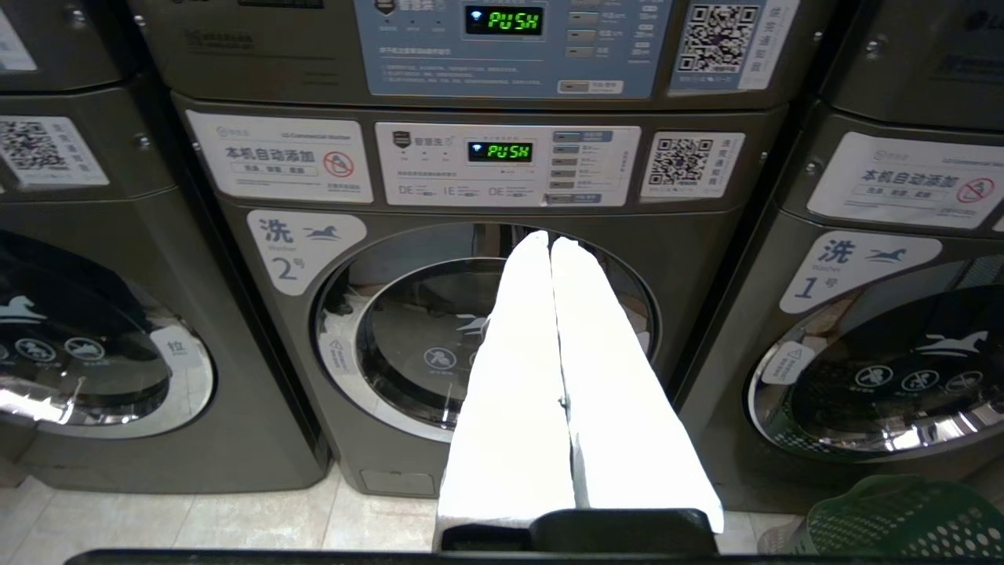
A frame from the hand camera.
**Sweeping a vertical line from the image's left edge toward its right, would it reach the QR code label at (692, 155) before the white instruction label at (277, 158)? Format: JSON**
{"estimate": "no"}

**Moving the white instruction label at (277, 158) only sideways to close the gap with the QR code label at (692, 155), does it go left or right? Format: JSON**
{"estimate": "right"}

